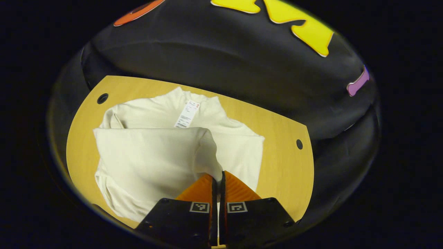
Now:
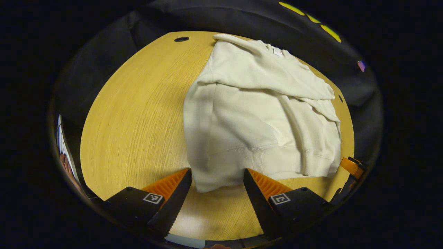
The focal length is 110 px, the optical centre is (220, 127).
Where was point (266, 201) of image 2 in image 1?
on the gripper
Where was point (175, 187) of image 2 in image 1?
on the gripper
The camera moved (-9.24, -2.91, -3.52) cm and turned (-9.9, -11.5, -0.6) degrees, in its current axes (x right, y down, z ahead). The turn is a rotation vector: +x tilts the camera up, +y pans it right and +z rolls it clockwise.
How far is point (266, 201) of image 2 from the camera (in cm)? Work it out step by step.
In image 1: it moves with the camera, so can't triangulate
Depth ≈ 6.2 cm
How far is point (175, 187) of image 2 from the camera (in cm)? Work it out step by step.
In image 1: it moves with the camera, so can't triangulate
Depth ≈ 8.1 cm
